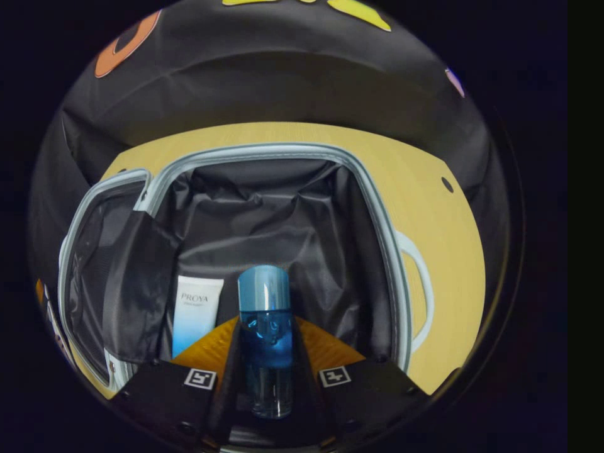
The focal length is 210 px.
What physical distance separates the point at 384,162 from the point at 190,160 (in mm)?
378

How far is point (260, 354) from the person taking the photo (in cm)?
10.1

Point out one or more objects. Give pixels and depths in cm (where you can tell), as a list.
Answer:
- pale blue suitcase [265, 151]
- blue bottle [264, 314]: 11.7 cm

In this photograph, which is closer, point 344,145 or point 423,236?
point 423,236

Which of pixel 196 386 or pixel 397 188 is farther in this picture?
pixel 397 188

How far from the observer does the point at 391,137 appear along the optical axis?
579mm

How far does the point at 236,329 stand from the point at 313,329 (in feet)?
0.16

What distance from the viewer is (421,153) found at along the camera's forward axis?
1.596 feet

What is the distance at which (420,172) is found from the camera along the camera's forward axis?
1.387ft

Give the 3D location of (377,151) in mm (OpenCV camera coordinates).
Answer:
(187, -203, 442)

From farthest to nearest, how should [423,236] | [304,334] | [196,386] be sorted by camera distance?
[423,236], [304,334], [196,386]

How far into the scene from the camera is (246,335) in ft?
0.36

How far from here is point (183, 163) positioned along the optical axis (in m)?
0.23

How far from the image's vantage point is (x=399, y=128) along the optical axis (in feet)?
1.79

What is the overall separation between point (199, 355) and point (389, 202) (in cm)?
36.1

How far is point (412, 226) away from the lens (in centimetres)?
31.9

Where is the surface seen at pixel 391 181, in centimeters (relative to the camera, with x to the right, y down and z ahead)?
(18.2, -10.3, 37.9)
